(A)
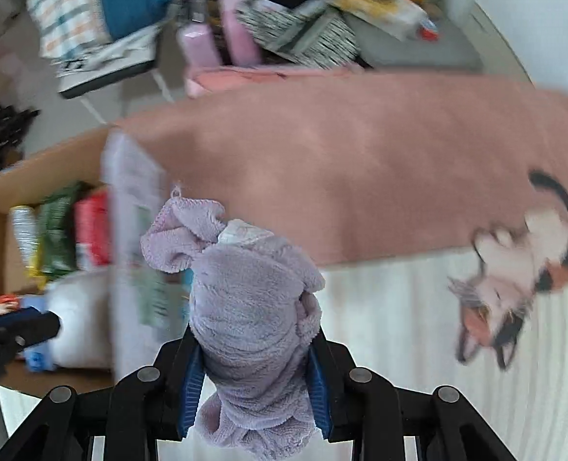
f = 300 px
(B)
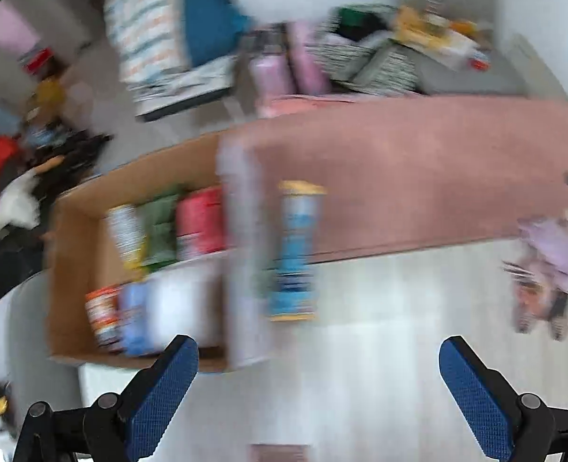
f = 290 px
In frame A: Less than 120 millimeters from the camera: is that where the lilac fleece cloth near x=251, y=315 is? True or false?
True
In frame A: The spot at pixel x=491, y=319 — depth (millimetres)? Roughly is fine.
268 millimeters from the camera.
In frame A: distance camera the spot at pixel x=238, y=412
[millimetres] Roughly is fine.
Depth: 96 millimeters.
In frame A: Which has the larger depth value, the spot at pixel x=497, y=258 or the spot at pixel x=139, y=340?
The farther one is the spot at pixel x=497, y=258.
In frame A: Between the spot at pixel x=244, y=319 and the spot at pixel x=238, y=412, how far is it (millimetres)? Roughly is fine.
It comes to 40 millimeters.
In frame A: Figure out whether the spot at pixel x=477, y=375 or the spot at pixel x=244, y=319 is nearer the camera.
Looks like the spot at pixel x=244, y=319.
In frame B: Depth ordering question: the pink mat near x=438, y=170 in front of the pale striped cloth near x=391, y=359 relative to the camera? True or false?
False
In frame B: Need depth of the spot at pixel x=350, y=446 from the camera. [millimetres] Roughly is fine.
Looks like 264 millimeters.
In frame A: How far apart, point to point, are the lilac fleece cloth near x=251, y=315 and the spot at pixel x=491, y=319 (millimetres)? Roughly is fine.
Just about 311 millimeters.
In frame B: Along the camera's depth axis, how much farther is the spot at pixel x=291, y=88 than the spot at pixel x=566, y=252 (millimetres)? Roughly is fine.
Around 673 millimeters, I think.
